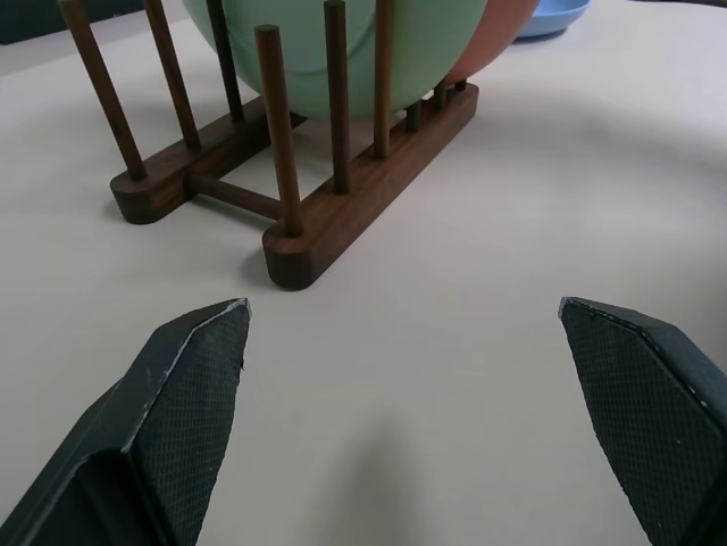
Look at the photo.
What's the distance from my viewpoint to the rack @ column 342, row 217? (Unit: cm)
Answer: 21.8 centimeters
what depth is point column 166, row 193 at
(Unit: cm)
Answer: 24.7 centimeters
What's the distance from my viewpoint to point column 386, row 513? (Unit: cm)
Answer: 13.3 centimeters
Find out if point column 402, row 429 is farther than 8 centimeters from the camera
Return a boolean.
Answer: True
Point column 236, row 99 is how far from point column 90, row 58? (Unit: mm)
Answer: 92 millimeters
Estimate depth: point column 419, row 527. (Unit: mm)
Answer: 130 millimeters
